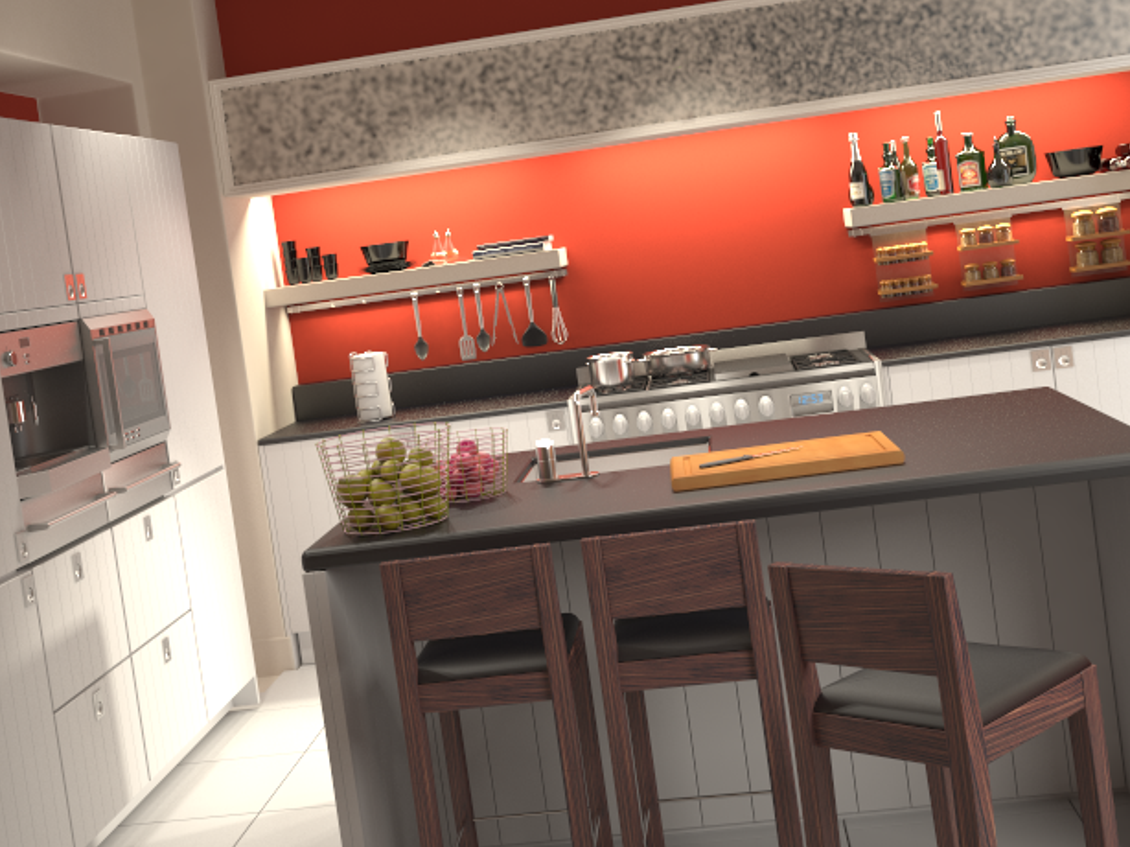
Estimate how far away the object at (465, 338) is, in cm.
771.8
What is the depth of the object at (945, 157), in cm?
722.5
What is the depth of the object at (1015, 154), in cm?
724.4
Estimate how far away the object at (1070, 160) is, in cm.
722.6
